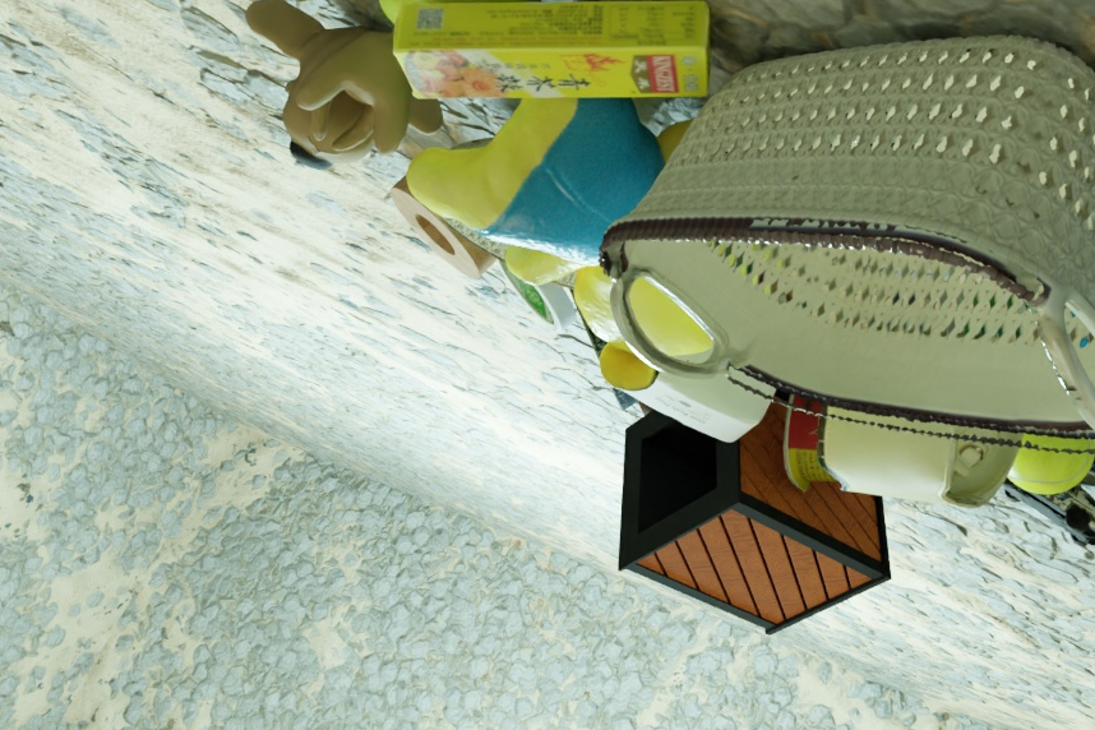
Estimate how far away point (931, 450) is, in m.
0.734
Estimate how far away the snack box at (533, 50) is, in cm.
56.2
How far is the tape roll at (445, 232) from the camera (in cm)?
89.5
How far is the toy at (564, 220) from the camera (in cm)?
65.8
